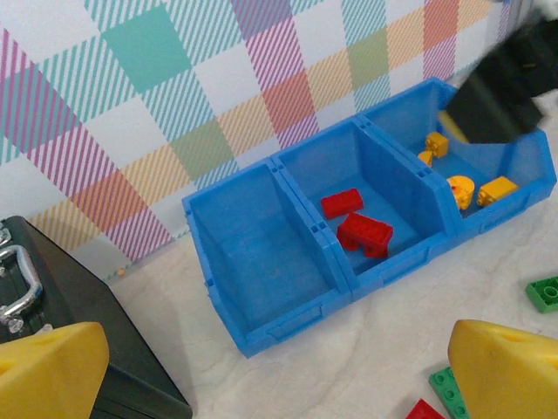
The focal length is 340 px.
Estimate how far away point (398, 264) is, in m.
0.426
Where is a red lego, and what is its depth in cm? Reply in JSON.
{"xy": [336, 205], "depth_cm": 55.4}
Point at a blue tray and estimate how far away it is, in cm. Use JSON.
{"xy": [280, 272], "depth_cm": 52.2}
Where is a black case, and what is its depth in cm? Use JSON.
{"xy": [138, 388], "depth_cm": 32.2}
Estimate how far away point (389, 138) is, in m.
0.490
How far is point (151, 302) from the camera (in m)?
0.556
